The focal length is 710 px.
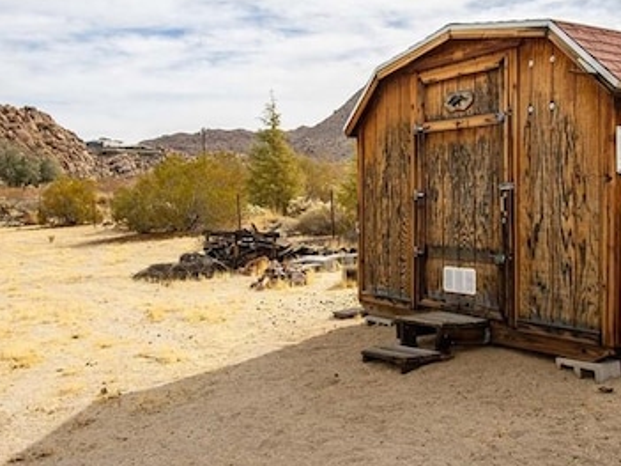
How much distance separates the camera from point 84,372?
8184 mm

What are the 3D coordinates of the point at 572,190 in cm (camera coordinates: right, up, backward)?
(233, 38, -618)

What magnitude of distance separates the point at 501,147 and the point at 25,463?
4998 mm

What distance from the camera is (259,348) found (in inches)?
344

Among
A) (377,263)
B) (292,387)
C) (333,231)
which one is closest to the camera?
(292,387)

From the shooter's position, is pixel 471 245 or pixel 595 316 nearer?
pixel 595 316

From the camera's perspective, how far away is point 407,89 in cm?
826

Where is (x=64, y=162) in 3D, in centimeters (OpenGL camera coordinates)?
(-2651, 770, -7977)

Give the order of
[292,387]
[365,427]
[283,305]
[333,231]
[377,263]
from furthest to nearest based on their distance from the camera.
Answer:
[333,231]
[283,305]
[377,263]
[292,387]
[365,427]

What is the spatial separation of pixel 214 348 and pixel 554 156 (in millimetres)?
4786

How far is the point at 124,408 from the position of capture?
678 cm

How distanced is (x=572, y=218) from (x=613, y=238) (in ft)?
1.57

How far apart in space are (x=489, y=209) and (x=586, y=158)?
1.35 meters

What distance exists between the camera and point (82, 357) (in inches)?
351

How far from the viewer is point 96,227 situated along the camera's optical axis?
28.9 m

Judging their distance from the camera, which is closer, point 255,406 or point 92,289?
point 255,406

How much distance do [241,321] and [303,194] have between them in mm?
21739

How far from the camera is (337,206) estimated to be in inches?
920

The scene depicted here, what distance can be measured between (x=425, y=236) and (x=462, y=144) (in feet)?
3.81

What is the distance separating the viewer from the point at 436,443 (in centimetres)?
508

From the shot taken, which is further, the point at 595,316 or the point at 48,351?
the point at 48,351

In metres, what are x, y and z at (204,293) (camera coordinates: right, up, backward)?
(-1.90, -1.09, -13.13)

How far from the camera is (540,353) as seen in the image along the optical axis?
663 centimetres
